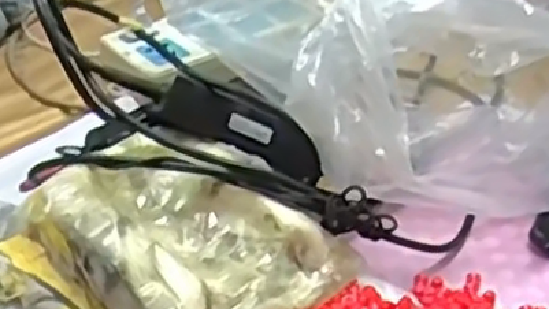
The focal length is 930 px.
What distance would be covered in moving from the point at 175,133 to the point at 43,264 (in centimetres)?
14.3

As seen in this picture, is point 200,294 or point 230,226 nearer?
point 200,294

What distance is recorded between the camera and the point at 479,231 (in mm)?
715

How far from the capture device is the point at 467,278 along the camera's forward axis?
0.654m

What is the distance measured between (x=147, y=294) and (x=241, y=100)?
19.0cm

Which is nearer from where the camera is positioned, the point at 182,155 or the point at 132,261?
the point at 132,261

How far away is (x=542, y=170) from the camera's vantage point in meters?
0.745

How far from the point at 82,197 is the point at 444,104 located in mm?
432

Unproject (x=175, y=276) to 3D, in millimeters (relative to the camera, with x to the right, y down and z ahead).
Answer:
(-57, 70, 530)

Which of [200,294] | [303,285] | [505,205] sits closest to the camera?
[200,294]

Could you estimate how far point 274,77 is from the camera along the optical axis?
69.9cm

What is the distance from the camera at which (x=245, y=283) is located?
563 millimetres

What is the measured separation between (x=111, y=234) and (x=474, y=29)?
31.0cm

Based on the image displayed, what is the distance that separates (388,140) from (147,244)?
0.171 meters

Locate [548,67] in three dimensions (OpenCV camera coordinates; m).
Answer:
(0.250, -0.078, 0.898)

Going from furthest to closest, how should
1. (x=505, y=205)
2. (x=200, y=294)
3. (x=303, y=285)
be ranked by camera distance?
(x=505, y=205) > (x=303, y=285) > (x=200, y=294)

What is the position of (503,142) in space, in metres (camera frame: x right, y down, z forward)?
(0.167, -0.008, 0.711)

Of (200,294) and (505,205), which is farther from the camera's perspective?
(505,205)

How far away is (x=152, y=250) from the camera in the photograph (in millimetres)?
537

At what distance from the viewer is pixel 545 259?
691mm

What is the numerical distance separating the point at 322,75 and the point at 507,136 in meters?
0.169

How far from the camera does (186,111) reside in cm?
65.9

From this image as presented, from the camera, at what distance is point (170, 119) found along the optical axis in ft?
2.154
